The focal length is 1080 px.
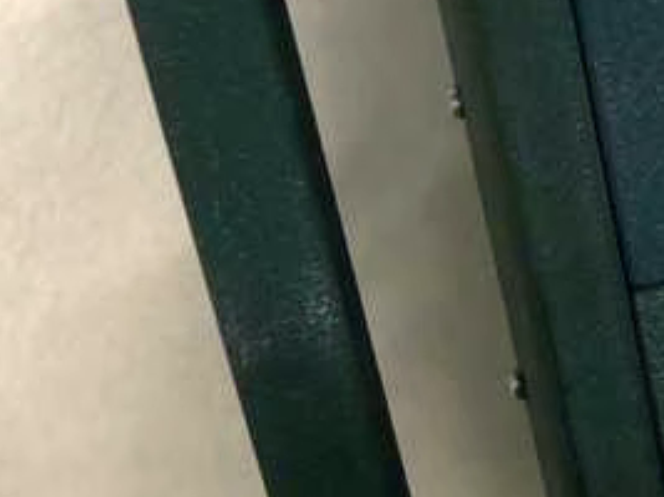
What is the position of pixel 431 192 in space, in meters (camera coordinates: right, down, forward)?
(0.019, -0.010, 0.201)

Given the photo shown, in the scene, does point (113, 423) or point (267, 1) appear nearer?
point (267, 1)

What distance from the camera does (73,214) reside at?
206 millimetres

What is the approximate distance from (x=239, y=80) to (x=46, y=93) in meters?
0.09

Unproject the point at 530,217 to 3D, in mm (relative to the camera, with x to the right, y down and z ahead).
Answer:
(22, -3, 118)

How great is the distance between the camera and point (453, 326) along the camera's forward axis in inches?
8.04

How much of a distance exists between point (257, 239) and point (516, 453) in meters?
0.10

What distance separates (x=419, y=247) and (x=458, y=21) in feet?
0.28

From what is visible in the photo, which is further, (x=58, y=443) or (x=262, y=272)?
(x=58, y=443)

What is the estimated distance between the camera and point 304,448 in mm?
124

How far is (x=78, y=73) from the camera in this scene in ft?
0.66

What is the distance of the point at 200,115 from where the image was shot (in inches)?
4.81

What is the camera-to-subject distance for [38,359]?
8.28 inches

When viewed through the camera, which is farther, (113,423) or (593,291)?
(113,423)

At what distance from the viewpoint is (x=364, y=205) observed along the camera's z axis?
0.20 metres

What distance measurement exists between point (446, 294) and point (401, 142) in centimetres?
2.9

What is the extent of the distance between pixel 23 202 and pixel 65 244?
11 millimetres

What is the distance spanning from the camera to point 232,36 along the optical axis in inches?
4.75

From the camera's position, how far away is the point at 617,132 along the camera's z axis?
11.6 centimetres

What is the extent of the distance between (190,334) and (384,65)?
6.2cm

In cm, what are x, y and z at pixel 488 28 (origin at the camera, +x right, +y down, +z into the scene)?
(1.7, -2.3, 11.6)
